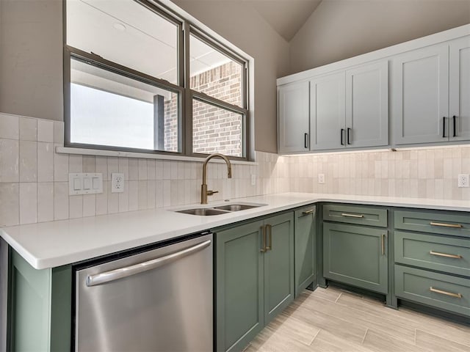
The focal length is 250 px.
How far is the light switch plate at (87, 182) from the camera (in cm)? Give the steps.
Edges: (68, 184), (102, 184)
Real size ≈ 19.2 cm
Size in the image = 102 - 68 = 34 px
Distance from the camera = focal length · real size / size in the image = 250 · 19.2 / 34 = 141.2 cm
